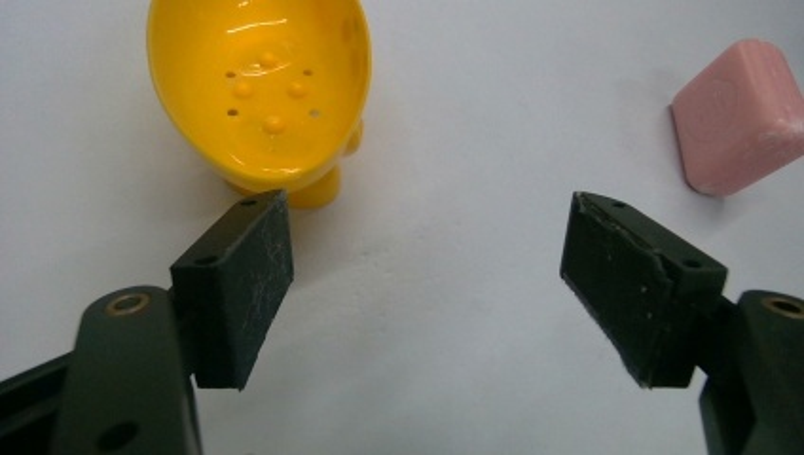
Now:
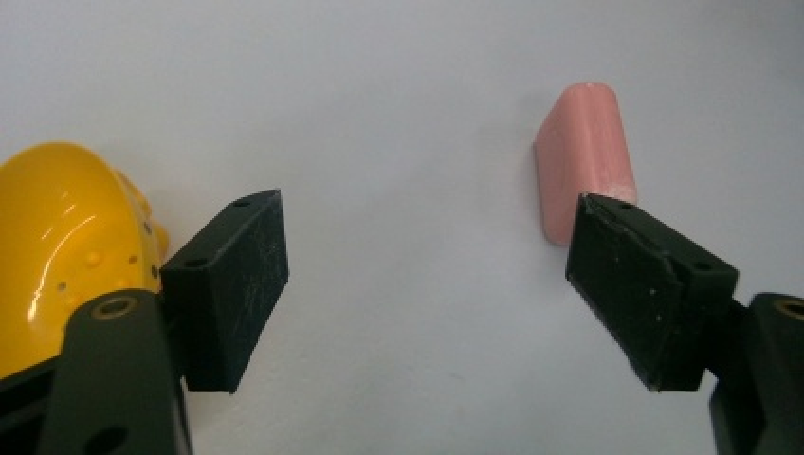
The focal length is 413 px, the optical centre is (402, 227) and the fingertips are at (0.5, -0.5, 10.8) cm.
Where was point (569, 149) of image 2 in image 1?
[739, 91]
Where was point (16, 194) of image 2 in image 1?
out of view
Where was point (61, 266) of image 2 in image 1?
[233, 55]
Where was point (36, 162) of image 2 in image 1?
out of view
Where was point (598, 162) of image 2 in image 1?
[776, 100]
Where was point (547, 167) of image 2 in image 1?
[689, 122]
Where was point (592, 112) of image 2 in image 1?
[764, 63]
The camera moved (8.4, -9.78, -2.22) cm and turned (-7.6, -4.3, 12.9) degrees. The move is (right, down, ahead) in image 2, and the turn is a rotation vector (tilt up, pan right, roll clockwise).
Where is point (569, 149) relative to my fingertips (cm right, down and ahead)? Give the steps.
Match in image 1: (739, 91)
Lens distortion: small
Corrected for the turn = (739, 91) rotated by (7.6, 4.3, -12.9) degrees = (769, -73)
Disparity in y = -73 - 149 = -222 px
Pixels from centre = -73 - 227 = -300 px
Depth = (focal length × move down - pixels from centre × move ahead) / disparity = (413 × (-9.78) - (-300) × (-2.22)) / (-222) = (-4039.14 - 666) / (-222) = -4705.14 / (-222) = 21.2 cm
Right of the camera = (x - centre x) × depth / focal length = (569 - 402) × 21.2 / 413 = 8.6 cm
Down from the camera = (y - centre y) × depth / focal length = (149 - 227) × 21.2 / 413 = -4.0 cm
From the fingertips = (right, down, depth) - fingertips = (8.6, -4.0, 21.2) - (0.5, -0.5, 10.8) = (8.1, -3.5, 10.4) cm
Would the fingertips close on that exact spot? no
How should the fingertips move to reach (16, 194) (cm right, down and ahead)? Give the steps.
Match in image 1: out of view, so can't triangulate
Depth ≈ 18.0 cm
Right of the camera ≈ -17.0 cm
Down from the camera ≈ -1.5 cm
From the fingertips = (right, down, depth) - fingertips = (-17.0, -1.5, 18.0) - (0.5, -0.5, 10.8) = (-17.5, -1.0, 7.2) cm
Would the fingertips close on that exact spot? no
